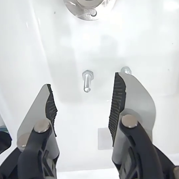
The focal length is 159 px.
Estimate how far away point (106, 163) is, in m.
0.152
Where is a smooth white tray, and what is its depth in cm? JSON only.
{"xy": [156, 34], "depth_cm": 18.1}
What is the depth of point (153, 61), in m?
0.197
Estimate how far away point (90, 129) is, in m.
0.256
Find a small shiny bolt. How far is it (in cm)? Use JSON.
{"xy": [86, 80], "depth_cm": 20.1}
